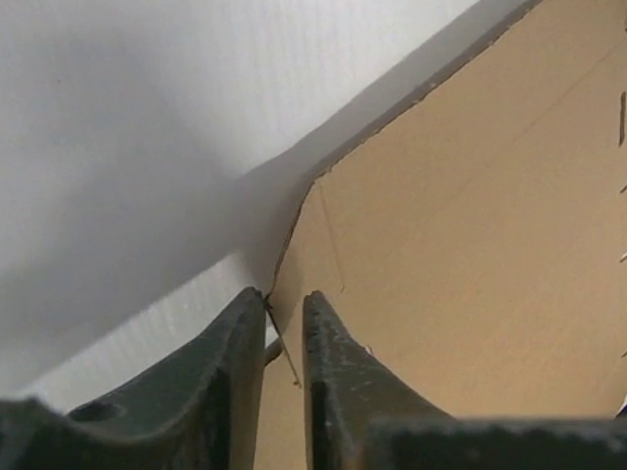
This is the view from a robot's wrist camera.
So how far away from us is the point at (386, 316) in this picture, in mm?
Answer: 209 mm, roughly.
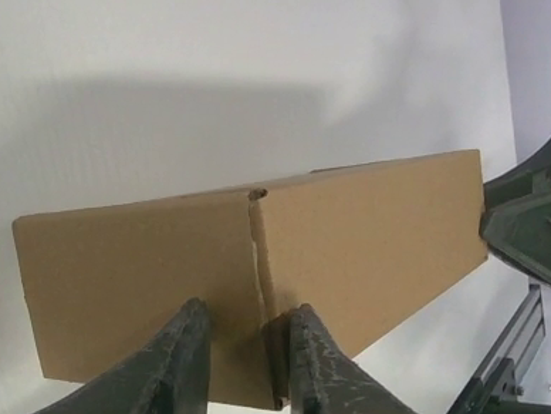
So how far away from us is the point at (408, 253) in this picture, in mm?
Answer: 204 mm, roughly.
